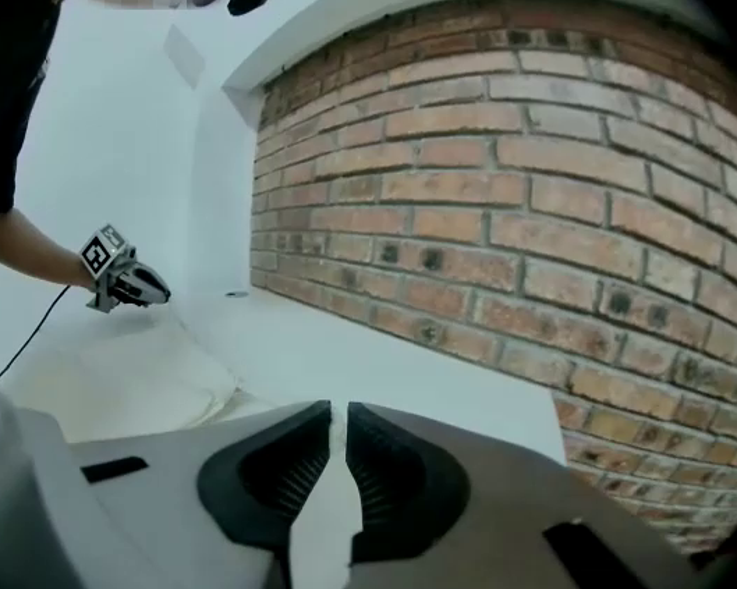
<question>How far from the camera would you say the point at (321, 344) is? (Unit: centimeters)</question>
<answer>34.0 cm</answer>
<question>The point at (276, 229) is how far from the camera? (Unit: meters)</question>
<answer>0.551 m</answer>
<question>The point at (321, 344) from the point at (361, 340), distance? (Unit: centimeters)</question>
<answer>7.5 cm</answer>
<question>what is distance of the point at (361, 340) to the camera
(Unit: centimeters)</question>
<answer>37.5 cm</answer>
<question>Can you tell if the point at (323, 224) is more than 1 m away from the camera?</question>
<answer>no</answer>
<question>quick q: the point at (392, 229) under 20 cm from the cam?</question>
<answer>no</answer>
